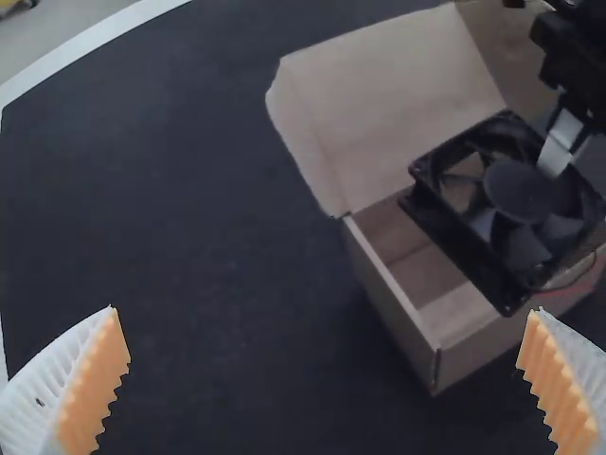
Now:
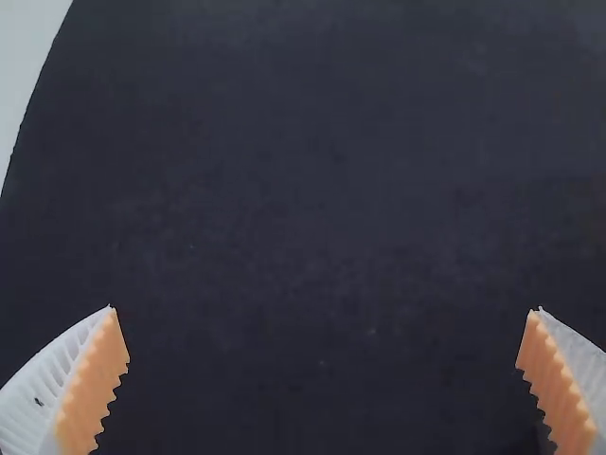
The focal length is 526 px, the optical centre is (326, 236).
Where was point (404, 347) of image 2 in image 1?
[254, 266]
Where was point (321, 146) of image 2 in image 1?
[177, 175]
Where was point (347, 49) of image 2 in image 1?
[181, 107]
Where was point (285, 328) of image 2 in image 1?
[180, 284]
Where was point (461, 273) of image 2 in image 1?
[280, 211]
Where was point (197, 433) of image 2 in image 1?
[147, 364]
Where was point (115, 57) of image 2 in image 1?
[37, 173]
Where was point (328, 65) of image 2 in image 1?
[171, 123]
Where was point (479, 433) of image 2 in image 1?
[319, 299]
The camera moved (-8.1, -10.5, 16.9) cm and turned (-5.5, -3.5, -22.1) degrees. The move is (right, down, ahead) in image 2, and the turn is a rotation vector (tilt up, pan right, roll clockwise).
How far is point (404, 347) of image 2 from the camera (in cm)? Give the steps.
In image 1: (254, 266)
Lens distortion: small
With the camera's turn undone = (254, 266) rotated by (5.5, 3.5, 22.1) degrees = (289, 194)
Disparity in y = 194 - 347 = -153 px
Pixels from centre = 194 - 236 = -42 px
Depth = (focal length * move down - pixels from centre * move ahead) / disparity = (526 * (-10.5) - (-42) * 16.9) / (-153) = (-5523 - (-709.8)) / (-153) = -4813.2 / (-153) = 31.5 cm
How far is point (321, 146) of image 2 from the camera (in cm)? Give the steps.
In image 1: (177, 175)
Lens distortion: too large to triangulate
Depth by eye: about 39.1 cm
